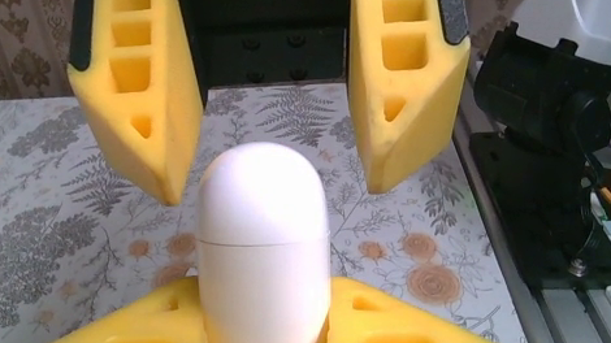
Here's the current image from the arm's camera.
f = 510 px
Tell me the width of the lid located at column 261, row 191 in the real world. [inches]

approx. 0.8 in

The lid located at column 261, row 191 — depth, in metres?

approx. 0.074 m

